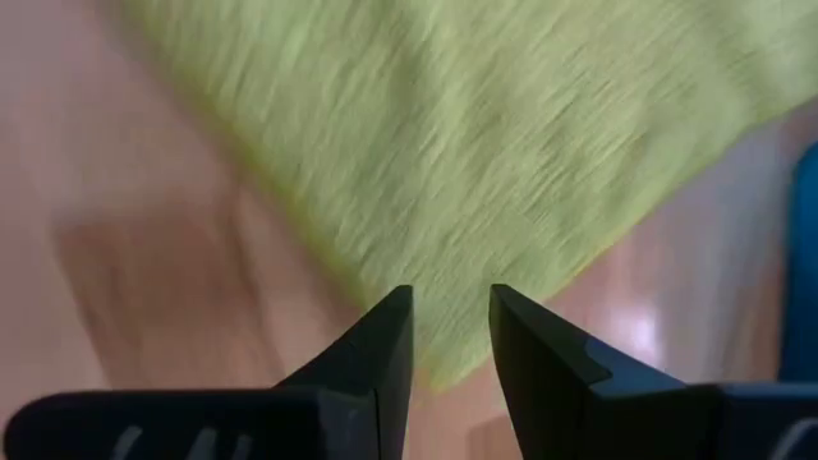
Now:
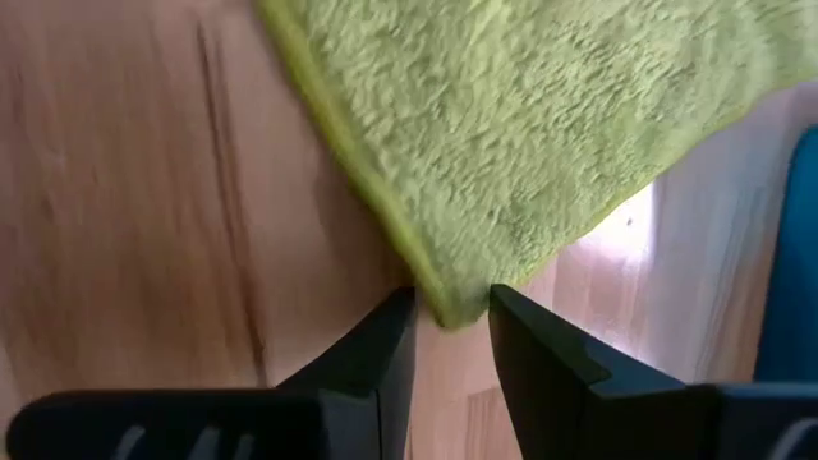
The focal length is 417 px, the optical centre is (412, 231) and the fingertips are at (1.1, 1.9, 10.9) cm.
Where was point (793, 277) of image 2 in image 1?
[805, 288]
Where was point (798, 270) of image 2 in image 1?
[807, 281]
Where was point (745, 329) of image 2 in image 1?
[759, 339]
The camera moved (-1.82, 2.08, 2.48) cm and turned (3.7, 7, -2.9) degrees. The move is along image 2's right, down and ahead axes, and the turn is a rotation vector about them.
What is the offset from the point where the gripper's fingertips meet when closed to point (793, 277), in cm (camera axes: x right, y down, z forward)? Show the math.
Match in image 1: (805, 288)
Lens distortion: small
With the camera's turn undone = (805, 288) rotated by (-3.7, -7, 2.9) degrees = (719, 326)
Disparity in x = 719 - 793 = -74 px
Pixels from centre = 719 - 412 = 307 px
Depth = (focal length * move right - pixels from centre * move ahead) / disparity = (417 * (-1.82) - 307 * 2.48) / (-74) = (-758.94 - 761.36) / (-74) = -1520.3 / (-74) = 20.5 cm
Right of the camera ~ 19.0 cm
Down from the camera ~ 2.3 cm
From the fingertips = (right, down, depth) - fingertips = (19.0, 2.3, 20.5) - (1.1, 1.9, 10.9) = (17.9, 0.4, 9.6) cm
Is that point where the fingertips would close? no
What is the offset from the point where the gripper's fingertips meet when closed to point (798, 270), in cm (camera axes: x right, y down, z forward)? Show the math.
Match in image 1: (807, 281)
Lens distortion: small
With the camera's turn undone = (807, 281) rotated by (-3.7, -7, 2.9) degrees = (720, 319)
Disparity in x = 720 - 798 = -78 px
Pixels from centre = 720 - 412 = 308 px
Depth = (focal length * move right - pixels from centre * move ahead) / disparity = (417 * (-1.82) - 308 * 2.48) / (-78) = (-758.94 - 763.84) / (-78) = -1522.78 / (-78) = 19.5 cm
Right of the camera ~ 18.3 cm
Down from the camera ~ 1.8 cm
From the fingertips = (right, down, depth) - fingertips = (18.3, 1.8, 19.5) - (1.1, 1.9, 10.9) = (17.2, -0.1, 8.6) cm
Is that point where the fingertips would close? no
